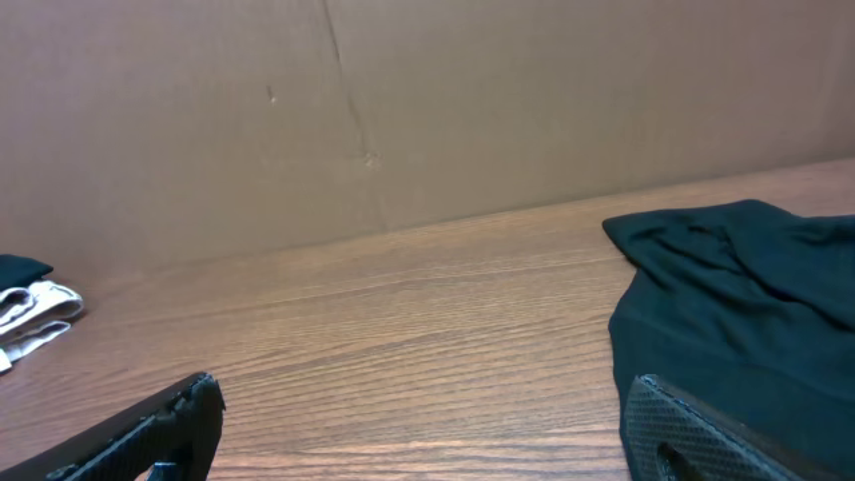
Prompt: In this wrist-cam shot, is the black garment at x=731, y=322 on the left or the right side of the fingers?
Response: right

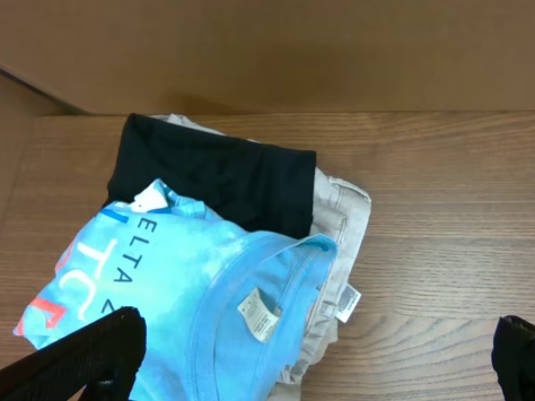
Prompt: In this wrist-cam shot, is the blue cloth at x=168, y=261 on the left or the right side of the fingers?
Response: left

